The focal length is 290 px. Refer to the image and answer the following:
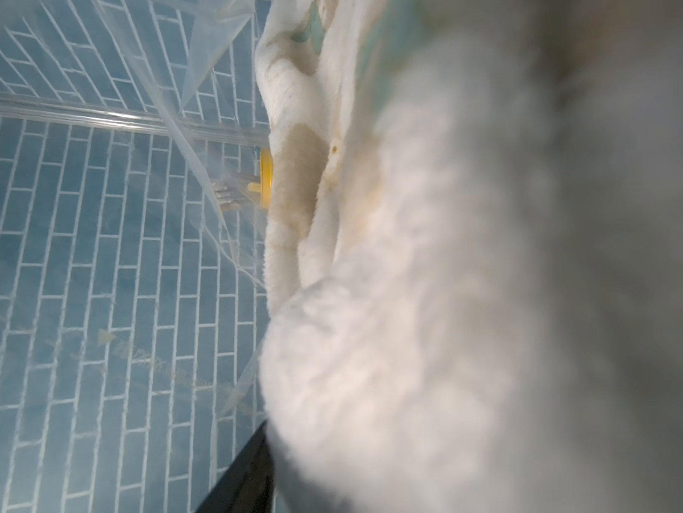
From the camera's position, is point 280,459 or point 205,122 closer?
point 280,459

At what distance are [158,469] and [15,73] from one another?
0.77 metres

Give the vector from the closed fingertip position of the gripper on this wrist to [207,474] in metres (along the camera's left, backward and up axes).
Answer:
(0.275, -0.484, -0.361)

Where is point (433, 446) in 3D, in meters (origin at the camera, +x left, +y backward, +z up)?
(-0.020, -0.061, -0.038)

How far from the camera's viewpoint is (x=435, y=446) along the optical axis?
6.1 centimetres

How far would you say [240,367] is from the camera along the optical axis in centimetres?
64.3

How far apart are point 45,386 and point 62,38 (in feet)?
1.93

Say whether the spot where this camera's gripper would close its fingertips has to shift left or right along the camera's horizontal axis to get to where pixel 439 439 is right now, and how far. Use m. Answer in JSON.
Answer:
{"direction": "right", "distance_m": 0.019}

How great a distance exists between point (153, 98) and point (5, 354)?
54.3 centimetres

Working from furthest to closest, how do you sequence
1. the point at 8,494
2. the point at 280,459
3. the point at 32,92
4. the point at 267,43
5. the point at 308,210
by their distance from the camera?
the point at 32,92
the point at 8,494
the point at 267,43
the point at 308,210
the point at 280,459

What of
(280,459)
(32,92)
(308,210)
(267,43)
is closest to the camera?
(280,459)

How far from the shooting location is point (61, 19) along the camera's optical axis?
494mm

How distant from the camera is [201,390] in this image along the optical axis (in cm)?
61.1

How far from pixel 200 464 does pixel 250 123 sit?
2.402ft

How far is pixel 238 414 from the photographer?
620 millimetres

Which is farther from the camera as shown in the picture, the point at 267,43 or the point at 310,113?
the point at 267,43

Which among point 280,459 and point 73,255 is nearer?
point 280,459

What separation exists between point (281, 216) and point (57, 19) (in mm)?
654

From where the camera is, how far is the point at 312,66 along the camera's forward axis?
0.641 feet

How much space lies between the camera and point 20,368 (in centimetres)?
53.3

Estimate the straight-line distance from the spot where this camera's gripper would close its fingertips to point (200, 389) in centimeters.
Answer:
63.5

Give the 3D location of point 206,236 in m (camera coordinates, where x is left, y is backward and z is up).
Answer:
(0.321, -0.689, 0.044)

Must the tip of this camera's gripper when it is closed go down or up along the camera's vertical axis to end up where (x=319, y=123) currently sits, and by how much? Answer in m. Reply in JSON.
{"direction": "up", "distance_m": 0.126}

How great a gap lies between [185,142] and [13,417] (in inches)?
23.60

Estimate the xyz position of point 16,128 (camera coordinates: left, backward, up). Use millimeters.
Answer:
(691, -624, 252)

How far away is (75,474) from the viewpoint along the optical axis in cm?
52.2

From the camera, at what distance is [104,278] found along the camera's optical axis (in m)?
0.61
